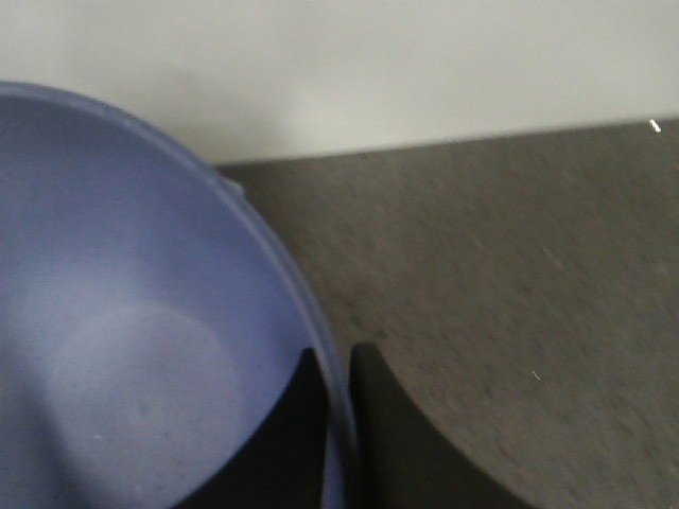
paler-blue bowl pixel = (118,319)
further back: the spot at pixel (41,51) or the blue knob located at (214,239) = not in view
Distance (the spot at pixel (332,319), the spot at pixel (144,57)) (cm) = 22
